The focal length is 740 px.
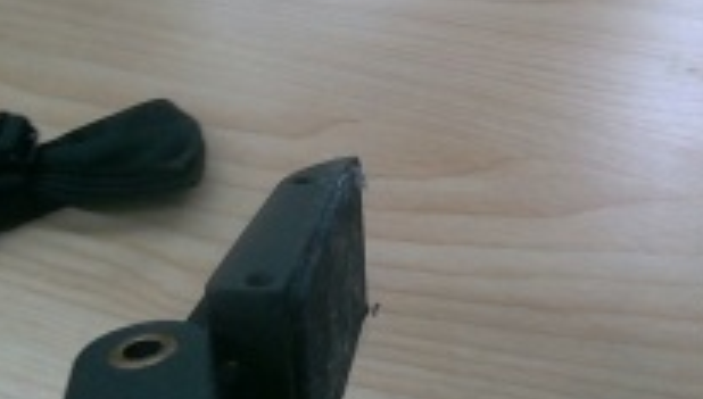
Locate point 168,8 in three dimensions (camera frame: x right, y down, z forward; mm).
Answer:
(-64, -69, 279)

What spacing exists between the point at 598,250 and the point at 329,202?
11.4cm

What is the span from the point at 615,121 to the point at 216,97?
124 mm

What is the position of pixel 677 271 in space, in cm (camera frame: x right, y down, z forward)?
(8.2, 1.8, 17.6)

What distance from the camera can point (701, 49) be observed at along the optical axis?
24.4 centimetres

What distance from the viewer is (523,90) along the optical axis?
0.233 meters

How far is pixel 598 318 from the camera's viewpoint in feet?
0.552

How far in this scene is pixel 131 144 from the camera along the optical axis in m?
0.205

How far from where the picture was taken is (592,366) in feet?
0.523

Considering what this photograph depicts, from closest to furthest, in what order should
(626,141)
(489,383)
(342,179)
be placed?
1. (342,179)
2. (489,383)
3. (626,141)

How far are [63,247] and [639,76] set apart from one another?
0.584ft

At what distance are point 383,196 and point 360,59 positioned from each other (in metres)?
0.066

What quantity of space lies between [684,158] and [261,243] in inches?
6.41

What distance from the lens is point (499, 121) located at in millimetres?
223

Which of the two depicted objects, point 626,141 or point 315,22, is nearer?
point 626,141

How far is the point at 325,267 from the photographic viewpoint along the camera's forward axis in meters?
0.084

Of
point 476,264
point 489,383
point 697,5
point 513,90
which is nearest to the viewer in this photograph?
point 489,383

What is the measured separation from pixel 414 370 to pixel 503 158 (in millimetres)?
74

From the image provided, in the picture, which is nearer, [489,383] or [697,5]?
[489,383]

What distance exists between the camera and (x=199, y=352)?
71 mm

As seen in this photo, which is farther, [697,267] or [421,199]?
[421,199]

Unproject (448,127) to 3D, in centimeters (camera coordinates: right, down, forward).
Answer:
(3.0, -2.2, 22.2)

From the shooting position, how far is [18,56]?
0.858 feet
